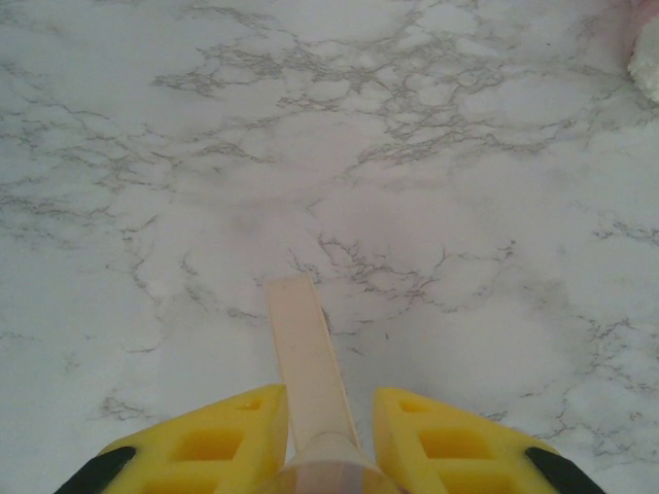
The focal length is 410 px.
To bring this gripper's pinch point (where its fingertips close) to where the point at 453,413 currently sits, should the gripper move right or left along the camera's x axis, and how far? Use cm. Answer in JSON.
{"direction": "right", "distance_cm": 2.3}

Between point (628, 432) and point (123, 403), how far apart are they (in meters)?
0.32

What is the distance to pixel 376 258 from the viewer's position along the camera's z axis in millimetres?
299

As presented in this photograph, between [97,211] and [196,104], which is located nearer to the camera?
[97,211]

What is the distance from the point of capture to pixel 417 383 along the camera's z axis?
266 mm

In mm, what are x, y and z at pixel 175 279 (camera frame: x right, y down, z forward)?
(-111, 21, 291)

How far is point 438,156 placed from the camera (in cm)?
33.4

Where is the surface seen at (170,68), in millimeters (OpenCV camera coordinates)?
(-145, -167, 368)

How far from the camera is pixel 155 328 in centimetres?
27.8

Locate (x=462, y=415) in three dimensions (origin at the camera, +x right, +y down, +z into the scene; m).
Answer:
(0.025, 0.031, 0.076)

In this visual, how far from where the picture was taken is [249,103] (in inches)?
13.92

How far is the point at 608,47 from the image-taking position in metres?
0.38

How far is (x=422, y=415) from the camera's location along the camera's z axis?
0.08m

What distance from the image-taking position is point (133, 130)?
34.1 cm

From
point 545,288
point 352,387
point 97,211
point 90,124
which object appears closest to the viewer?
point 352,387

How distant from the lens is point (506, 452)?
0.206 ft

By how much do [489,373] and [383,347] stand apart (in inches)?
2.84

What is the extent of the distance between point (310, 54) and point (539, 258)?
268 mm

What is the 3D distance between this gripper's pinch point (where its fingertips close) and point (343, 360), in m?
0.18

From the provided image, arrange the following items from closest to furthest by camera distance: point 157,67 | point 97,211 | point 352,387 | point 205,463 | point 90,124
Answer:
point 205,463 < point 352,387 < point 97,211 < point 90,124 < point 157,67

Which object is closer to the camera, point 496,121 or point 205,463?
point 205,463

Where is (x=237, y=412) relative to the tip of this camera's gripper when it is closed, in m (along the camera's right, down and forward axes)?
(-0.018, -0.005, -0.016)

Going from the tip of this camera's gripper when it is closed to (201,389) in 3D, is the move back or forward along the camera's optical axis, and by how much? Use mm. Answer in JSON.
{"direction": "forward", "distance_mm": 170}

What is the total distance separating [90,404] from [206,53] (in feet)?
1.02

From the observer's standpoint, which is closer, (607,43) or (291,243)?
(291,243)

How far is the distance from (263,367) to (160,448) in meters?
0.21

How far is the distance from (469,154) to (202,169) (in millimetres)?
219
